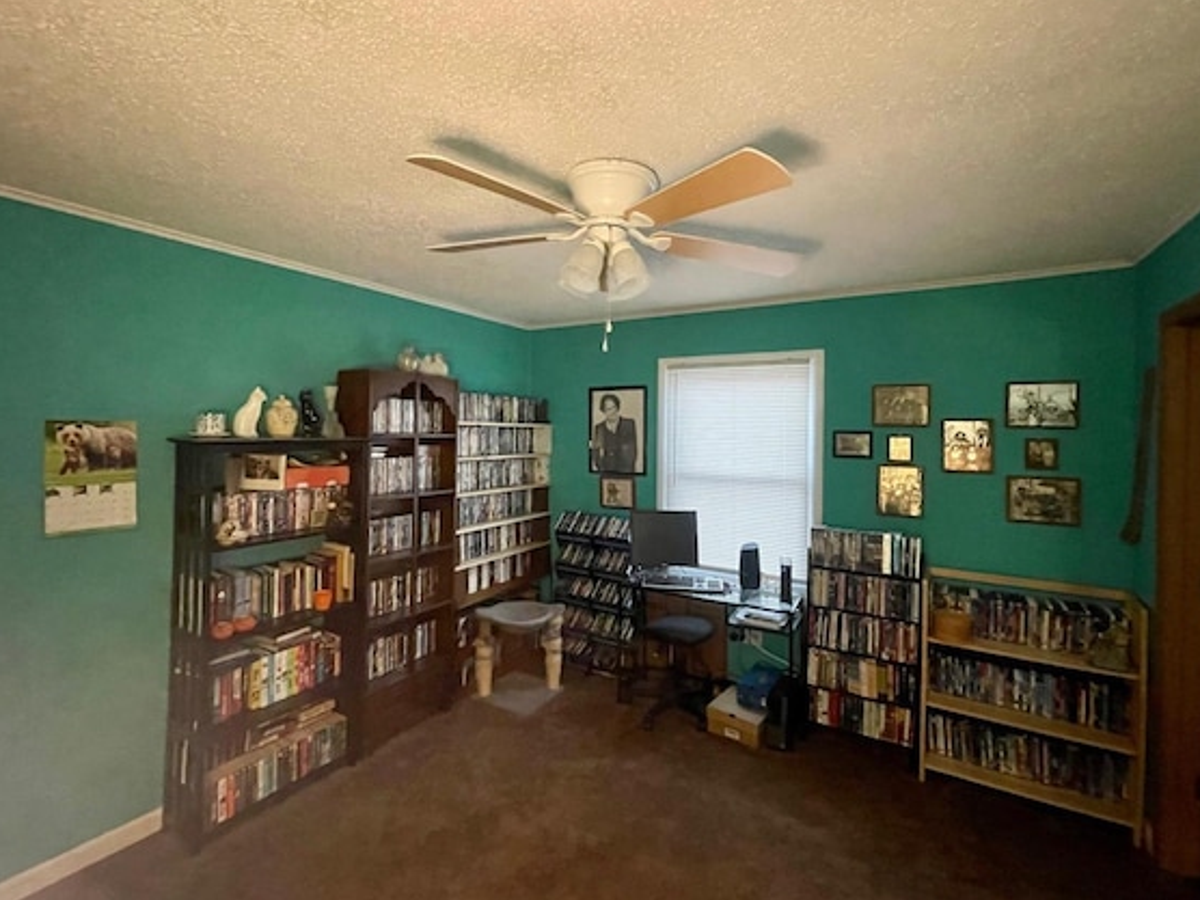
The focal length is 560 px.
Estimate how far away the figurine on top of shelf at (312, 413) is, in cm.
279.1
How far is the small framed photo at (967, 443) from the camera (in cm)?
298.2
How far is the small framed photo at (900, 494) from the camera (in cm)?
314.5
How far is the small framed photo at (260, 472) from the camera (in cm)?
255.1
